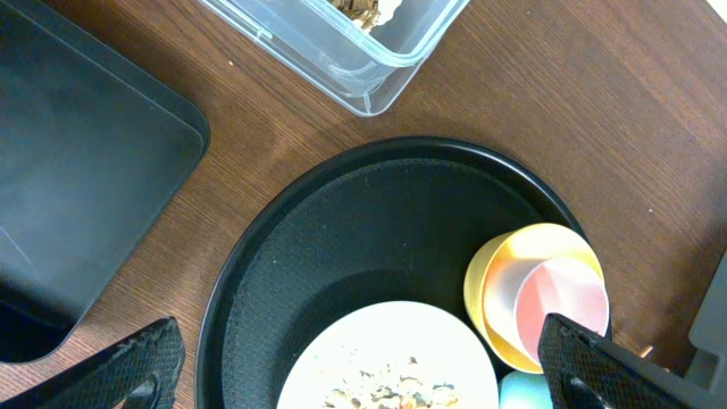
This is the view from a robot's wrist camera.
- To get closer to the pink cup, which way should the gripper slide sideways in the camera's view, left or right?
- Right.
- Does moving the pink cup to the image centre require decreasing its x-coordinate?
- Yes.
